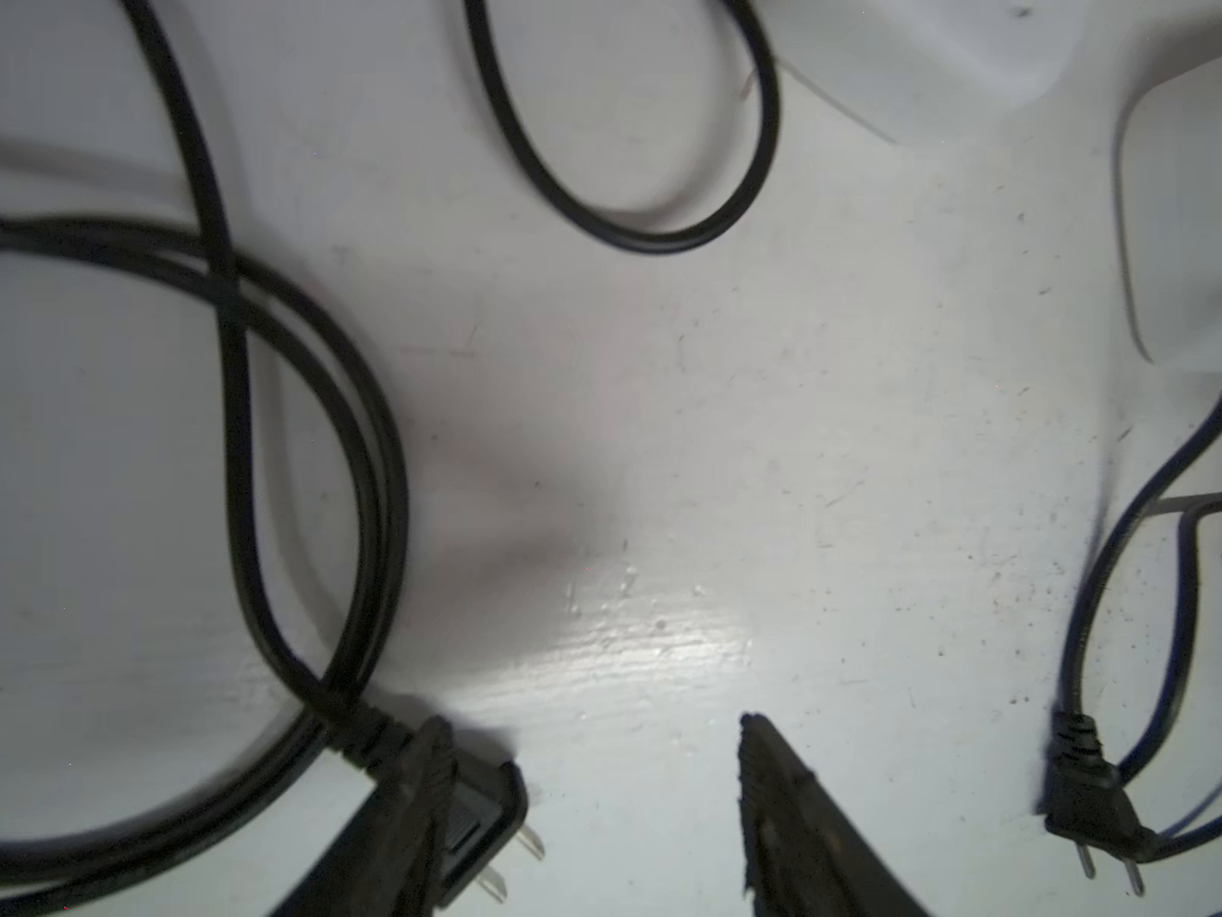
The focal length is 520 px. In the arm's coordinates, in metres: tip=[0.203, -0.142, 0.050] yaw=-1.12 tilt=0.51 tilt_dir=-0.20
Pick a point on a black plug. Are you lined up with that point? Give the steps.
Black plug: at (1087, 804)
Where the gripper would land: (541, 641)
Error right in the image ≈ 0.193 m
Error up in the image ≈ -0.076 m
Image right, in the arm's axes = (cos(yaw), sin(yaw)) = (cos(-1.12), sin(-1.12)) = (0.436, -0.900)
Image up, in the arm's axes = (-sin(yaw), cos(yaw)) = (0.900, 0.436)
Move = error right × image right + error up × image up = 0.193 × (0.436, -0.900) + (-0.076) × (0.900, 0.436) = (0.016, -0.207) m
Target = tip + move = (0.203, -0.142) + (0.016, -0.207) = (0.219, -0.349) m
Length of the move = √(0.016² + (-0.207)²) = 0.208 m
Lined up (within 0.02 m)? 0.208 ≥ 0.02, so no
